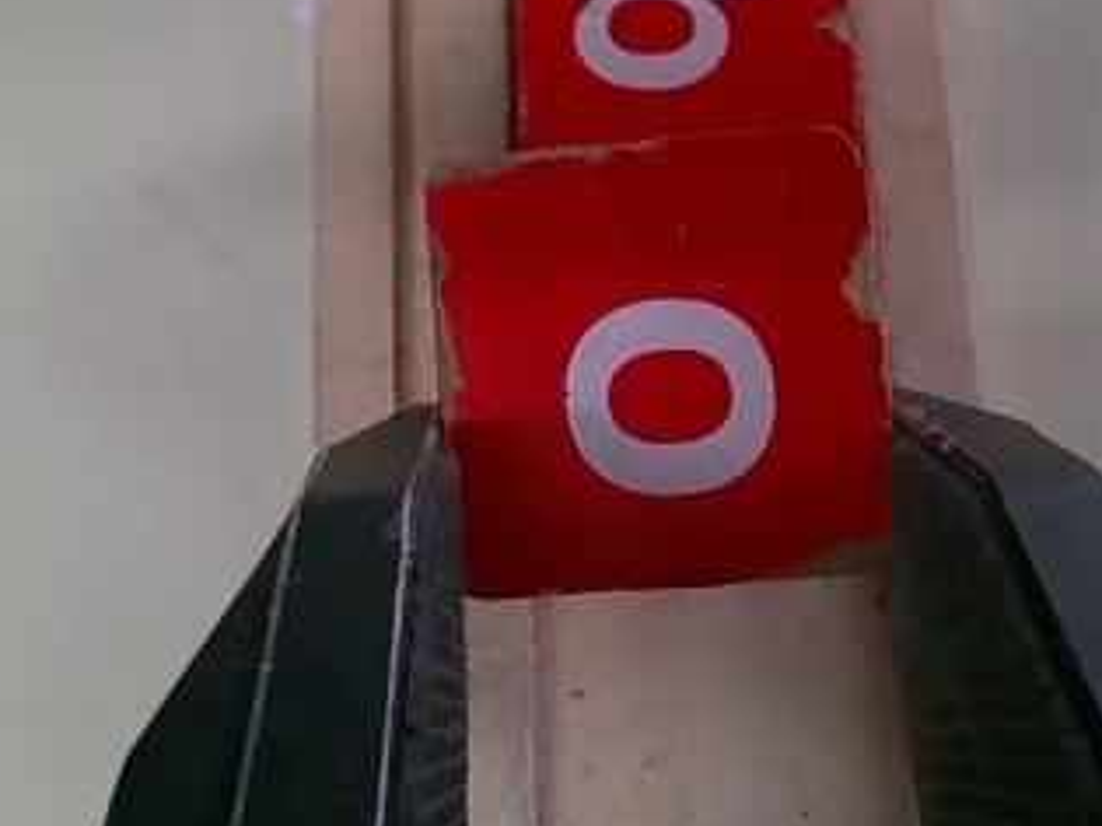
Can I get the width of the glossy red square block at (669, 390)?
roughly 3.0 centimeters
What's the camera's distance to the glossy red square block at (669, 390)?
roughly 9.4 centimeters
